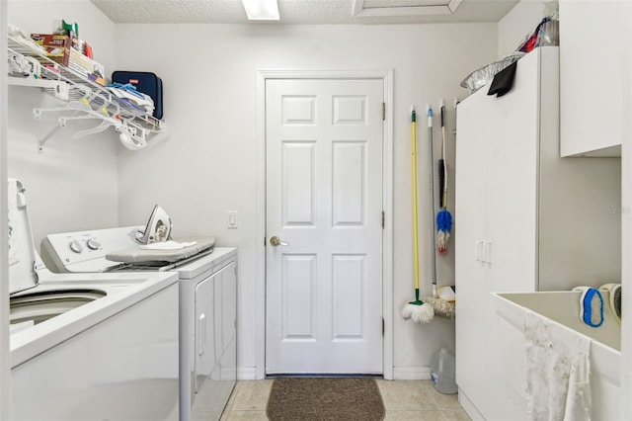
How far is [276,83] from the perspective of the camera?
2.13 meters

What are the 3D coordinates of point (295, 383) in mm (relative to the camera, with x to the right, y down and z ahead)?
(-138, 1180, 2041)

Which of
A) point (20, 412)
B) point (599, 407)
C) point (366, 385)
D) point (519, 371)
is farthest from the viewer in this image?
point (366, 385)

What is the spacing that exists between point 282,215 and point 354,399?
127cm

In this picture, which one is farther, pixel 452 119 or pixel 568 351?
pixel 452 119

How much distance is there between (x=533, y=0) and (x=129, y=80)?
258 centimetres

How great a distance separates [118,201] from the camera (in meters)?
2.14

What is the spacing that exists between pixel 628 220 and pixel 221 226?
2057 millimetres

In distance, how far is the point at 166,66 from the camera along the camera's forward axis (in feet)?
6.98

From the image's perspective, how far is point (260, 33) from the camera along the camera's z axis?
2115 mm

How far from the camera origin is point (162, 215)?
1796 millimetres

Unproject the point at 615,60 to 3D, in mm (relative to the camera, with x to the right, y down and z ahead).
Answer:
(933, -466, 933)

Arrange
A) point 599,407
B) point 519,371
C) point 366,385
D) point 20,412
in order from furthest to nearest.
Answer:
point 366,385 → point 519,371 → point 599,407 → point 20,412

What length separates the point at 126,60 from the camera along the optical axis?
212 centimetres

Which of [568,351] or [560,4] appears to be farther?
[560,4]

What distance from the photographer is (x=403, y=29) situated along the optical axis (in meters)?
2.11

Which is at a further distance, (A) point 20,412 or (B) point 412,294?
(B) point 412,294

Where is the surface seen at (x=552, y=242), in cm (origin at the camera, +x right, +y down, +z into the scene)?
(96, 13, 122)

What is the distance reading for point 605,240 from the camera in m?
1.19

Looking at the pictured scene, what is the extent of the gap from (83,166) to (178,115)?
0.67 metres

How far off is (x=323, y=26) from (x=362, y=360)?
238 centimetres

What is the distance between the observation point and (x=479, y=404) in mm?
1614

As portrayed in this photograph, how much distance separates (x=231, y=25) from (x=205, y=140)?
0.83 m
